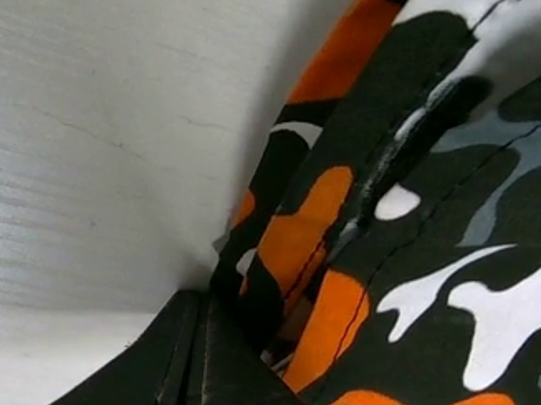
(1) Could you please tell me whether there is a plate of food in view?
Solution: No, there is no plate of food in view.
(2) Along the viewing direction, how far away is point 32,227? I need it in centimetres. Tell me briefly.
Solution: Around 11.4 centimetres.
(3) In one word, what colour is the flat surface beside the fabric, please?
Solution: White
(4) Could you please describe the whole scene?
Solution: A piece of camouflage-patterned fabric in dark green or black, orange, white and grey lies on a pale, flat surface, with seams and folds visible. Dark, pointed shapes, probably the gripper's fingers, reach in from the bottom edge and touch the fabric.
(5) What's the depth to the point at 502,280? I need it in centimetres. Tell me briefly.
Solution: 13.3 centimetres or so.
